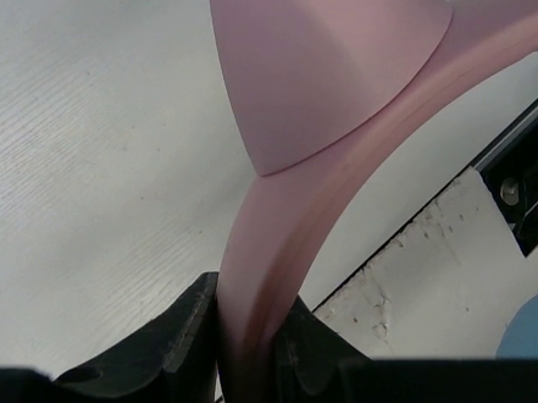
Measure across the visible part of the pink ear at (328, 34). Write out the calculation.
True size ≈ 4.9 cm
Edges: (220, 54), (452, 12)
Apparent size = √((452 − 220)² + (54 − 12)²) = 236 px
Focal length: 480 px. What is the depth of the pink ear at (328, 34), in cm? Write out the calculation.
Distance = focal length × true size / apparent size = 480 × 4.9 / 236 = 10.0 cm
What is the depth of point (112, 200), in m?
0.365
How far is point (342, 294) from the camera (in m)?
0.444
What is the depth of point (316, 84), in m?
0.094
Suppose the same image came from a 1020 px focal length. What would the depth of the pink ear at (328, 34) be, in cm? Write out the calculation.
Distance = focal length × true size / apparent size = 1020 × 4.9 / 236 = 21.2 cm
